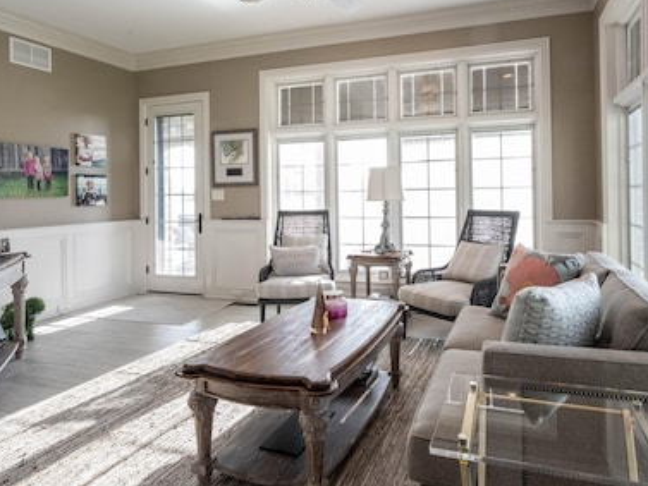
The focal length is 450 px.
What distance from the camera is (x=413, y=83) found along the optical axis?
4.63m

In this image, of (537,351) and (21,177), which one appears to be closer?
(537,351)

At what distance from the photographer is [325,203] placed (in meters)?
5.21

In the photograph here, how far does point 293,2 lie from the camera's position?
4.07 m

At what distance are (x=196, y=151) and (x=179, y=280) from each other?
5.37 ft

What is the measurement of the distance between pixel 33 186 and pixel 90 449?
11.1ft

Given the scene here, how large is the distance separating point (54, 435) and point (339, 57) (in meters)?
4.04

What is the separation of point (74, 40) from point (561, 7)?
5130mm

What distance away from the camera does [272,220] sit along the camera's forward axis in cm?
546

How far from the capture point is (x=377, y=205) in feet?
16.3

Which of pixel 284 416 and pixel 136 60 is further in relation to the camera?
pixel 136 60

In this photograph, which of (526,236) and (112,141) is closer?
(526,236)

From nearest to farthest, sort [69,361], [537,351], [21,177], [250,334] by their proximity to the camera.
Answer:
[537,351] → [250,334] → [69,361] → [21,177]

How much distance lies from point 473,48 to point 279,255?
282 centimetres

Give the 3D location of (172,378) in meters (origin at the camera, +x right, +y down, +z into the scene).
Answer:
(-0.99, 0.89, 3.28)

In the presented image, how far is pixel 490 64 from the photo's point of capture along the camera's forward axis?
4285mm

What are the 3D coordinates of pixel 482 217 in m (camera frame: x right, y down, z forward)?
(1.52, -0.26, 4.13)

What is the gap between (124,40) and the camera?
17.3 ft

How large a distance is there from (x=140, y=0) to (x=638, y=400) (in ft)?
15.4

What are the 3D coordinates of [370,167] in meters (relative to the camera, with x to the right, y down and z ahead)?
(0.51, -0.82, 4.71)

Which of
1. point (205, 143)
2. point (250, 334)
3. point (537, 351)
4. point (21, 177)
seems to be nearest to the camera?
point (537, 351)

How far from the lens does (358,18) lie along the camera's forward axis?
443cm

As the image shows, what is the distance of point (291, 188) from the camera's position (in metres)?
5.41
